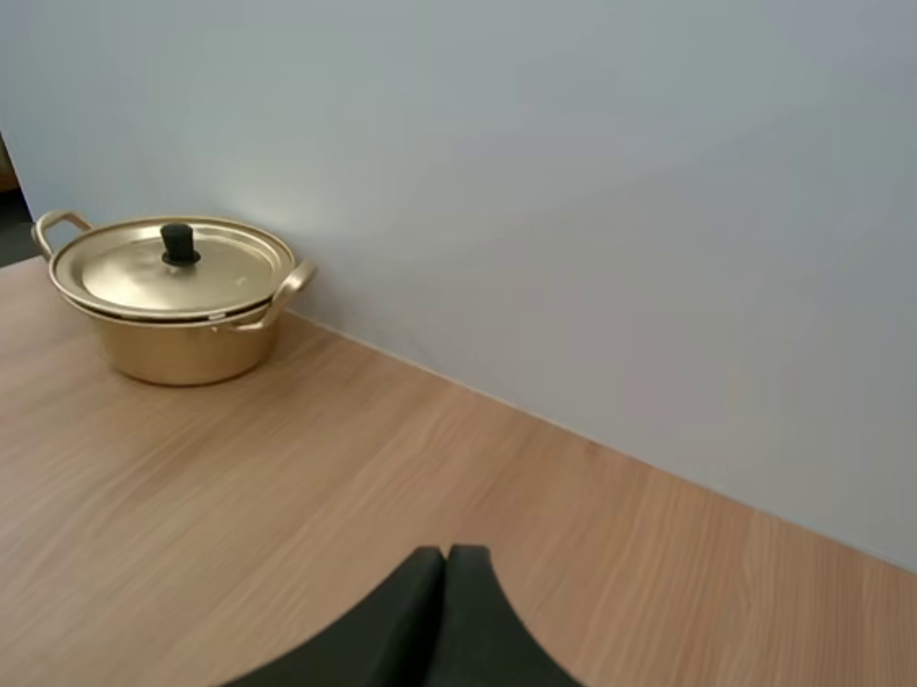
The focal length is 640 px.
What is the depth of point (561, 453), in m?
0.499
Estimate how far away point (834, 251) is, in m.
0.371
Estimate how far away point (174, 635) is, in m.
0.334
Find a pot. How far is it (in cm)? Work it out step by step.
Position in the image: (185, 298)
Edge pixels: (168, 383), (175, 218)
Span in pixels = √((175 − 168)² + (383 − 218)²) = 165 px
Real span ≈ 12.6 cm
Distance from the camera = focal length × real span / span in pixels = 640 × 12.6 / 165 = 48.9 cm
